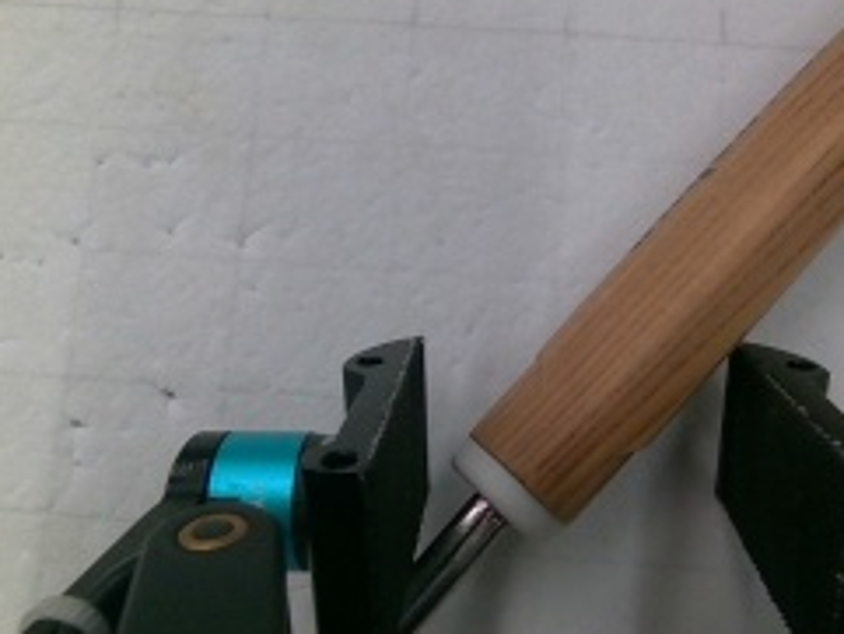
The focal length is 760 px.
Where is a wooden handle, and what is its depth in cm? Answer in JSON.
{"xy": [691, 288], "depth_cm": 9.1}
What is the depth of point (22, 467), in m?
0.110
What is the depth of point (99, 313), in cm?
11.3
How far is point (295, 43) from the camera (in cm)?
11.9
